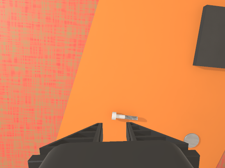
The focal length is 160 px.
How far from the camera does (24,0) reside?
20.8cm

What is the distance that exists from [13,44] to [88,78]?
10.9cm

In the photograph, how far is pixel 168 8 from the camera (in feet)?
0.693

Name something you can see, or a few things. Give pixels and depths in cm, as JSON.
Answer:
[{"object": "bolt", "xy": [123, 116], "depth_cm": 22.8}, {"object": "tile", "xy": [223, 38], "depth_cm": 21.0}, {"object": "coin", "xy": [192, 140], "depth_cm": 24.4}]

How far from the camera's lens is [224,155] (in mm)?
253

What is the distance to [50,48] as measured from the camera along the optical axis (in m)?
0.219

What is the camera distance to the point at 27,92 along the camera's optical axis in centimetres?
22.9

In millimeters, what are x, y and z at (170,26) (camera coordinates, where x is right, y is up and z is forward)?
(81, 80, 215)

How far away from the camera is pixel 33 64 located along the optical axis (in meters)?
0.223

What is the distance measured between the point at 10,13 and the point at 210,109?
315 mm

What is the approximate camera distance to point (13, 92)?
22.9cm

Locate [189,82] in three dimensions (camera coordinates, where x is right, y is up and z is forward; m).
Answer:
(0.115, 0.002, 0.229)

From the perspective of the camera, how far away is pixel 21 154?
24.7 centimetres

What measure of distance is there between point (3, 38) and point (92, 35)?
0.390 ft

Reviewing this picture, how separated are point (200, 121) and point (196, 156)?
187 mm
